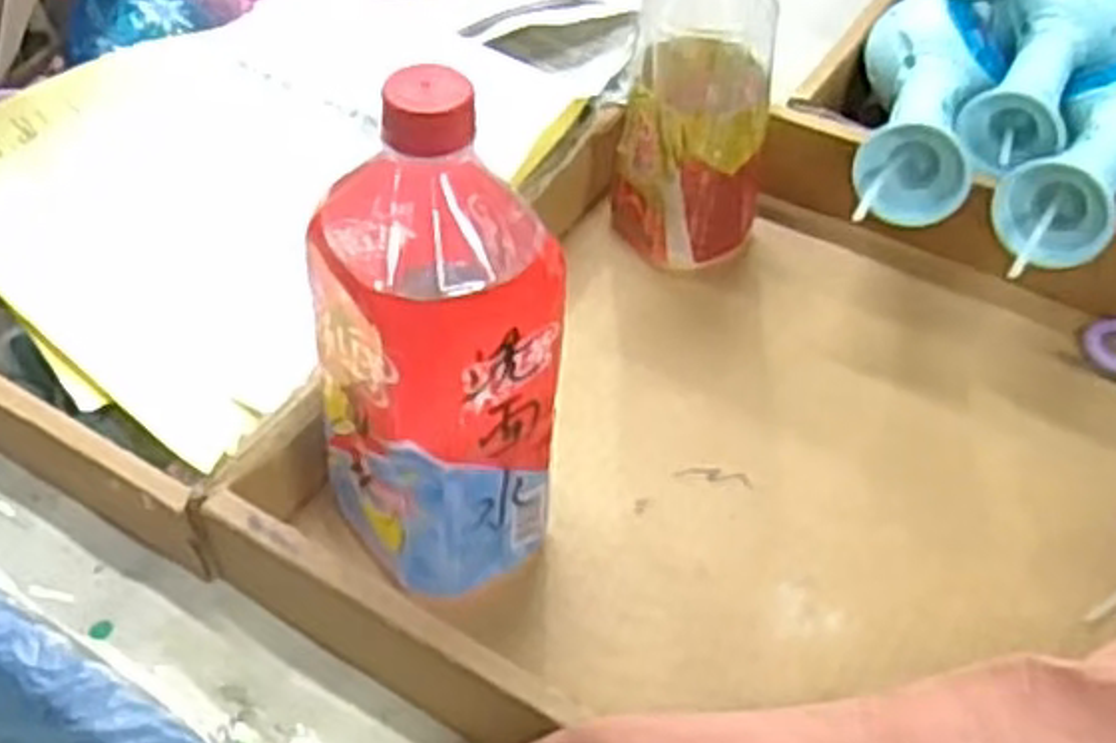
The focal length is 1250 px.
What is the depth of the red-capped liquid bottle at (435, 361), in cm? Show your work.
Endpoints: (415, 66), (469, 594)
Real size: about 19.7 cm
Apparent size = sqrt((469 - 415)^2 + (594 - 66)^2) = 531 px
Depth = focal length * real size / apparent size = 1250 * 19.7 / 531 = 46.4 cm
